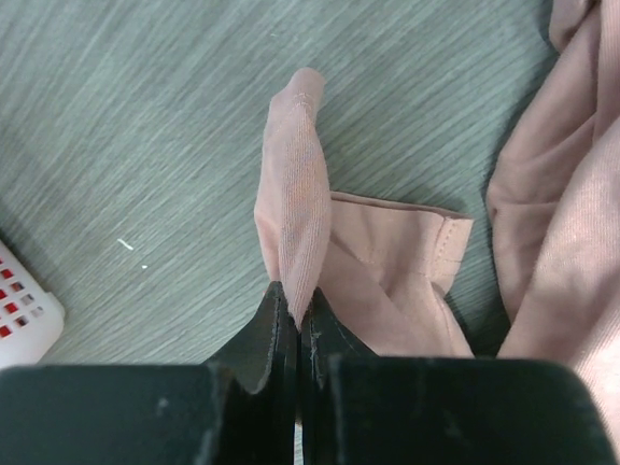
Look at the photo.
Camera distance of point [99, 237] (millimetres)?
about 260 millimetres
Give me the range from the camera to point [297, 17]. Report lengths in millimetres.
about 179 millimetres
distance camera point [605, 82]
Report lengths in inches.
about 5.4 inches
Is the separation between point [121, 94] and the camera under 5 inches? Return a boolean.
false
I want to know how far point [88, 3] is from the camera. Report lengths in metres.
about 0.207 metres
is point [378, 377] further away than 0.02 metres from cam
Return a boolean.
true
